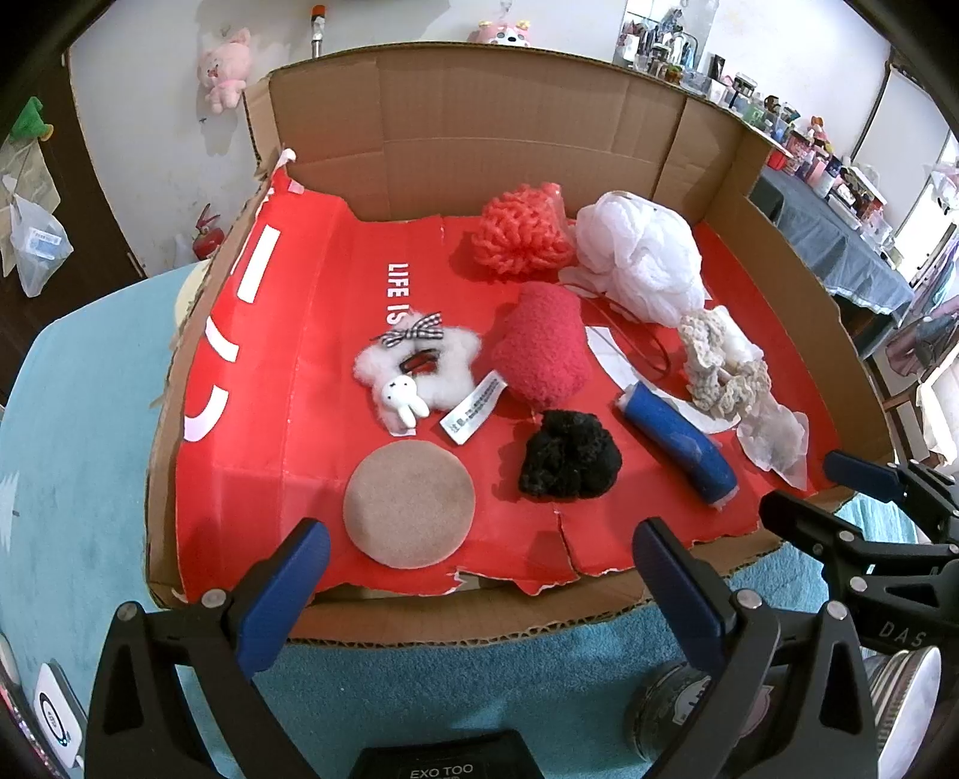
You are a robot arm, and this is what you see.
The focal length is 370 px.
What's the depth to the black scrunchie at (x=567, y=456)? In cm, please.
The black scrunchie at (x=567, y=456) sits about 13.9 cm away.
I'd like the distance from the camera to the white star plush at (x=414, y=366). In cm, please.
Close to 16.9 cm.
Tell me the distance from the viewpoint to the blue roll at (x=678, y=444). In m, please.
0.159 m.
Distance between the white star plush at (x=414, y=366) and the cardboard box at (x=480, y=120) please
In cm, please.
Just about 17.2 cm.
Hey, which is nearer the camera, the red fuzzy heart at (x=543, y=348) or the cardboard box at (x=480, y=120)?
The red fuzzy heart.
